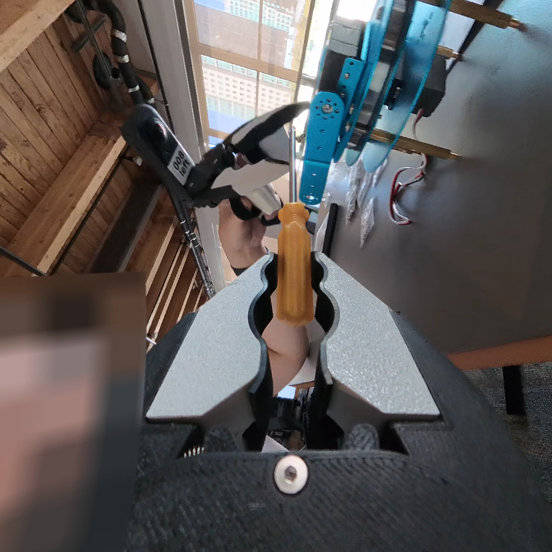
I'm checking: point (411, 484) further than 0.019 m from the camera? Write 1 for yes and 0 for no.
1
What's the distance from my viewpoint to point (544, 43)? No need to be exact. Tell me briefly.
Estimated at 0.13 m.
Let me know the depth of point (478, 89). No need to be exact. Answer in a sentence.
Point (478, 89) sits about 0.17 m away.
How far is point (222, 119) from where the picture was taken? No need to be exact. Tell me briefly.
Roughly 4.36 m.
